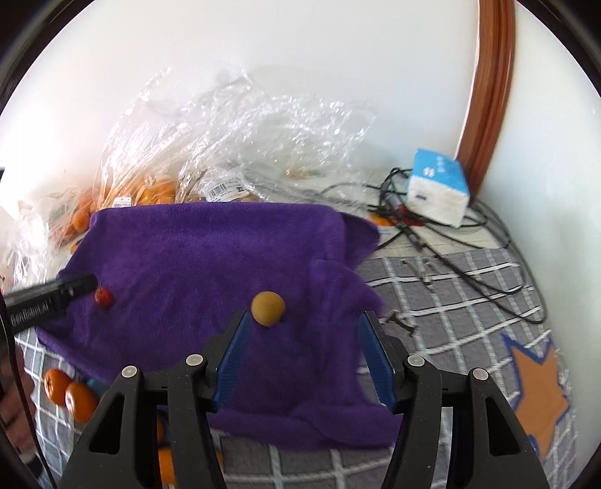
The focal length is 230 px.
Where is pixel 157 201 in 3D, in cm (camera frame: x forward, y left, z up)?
(27.4, 20.9, 7.8)

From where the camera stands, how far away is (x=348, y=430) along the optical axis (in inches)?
4.09

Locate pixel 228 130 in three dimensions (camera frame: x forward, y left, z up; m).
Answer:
(0.275, 0.105, 0.174)

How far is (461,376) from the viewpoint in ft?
0.210

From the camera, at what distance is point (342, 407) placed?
0.373 ft

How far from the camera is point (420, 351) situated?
0.162 meters

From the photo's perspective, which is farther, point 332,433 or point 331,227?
point 331,227

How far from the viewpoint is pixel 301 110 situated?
9.43 inches

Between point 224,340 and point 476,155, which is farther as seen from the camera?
point 476,155

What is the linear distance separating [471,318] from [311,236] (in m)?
0.193

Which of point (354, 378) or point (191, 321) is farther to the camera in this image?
point (191, 321)

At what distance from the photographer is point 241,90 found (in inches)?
10.29

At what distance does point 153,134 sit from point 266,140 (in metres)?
0.182

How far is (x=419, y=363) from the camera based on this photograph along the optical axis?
0.232ft

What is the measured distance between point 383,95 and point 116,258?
0.467 m

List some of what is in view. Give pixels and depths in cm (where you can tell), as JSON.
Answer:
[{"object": "red fruit", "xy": [104, 297]}, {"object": "small yellow-orange round fruit", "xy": [268, 309], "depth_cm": 17.4}]

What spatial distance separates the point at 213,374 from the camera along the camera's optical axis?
0.067 m

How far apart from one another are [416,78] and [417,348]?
41.0cm
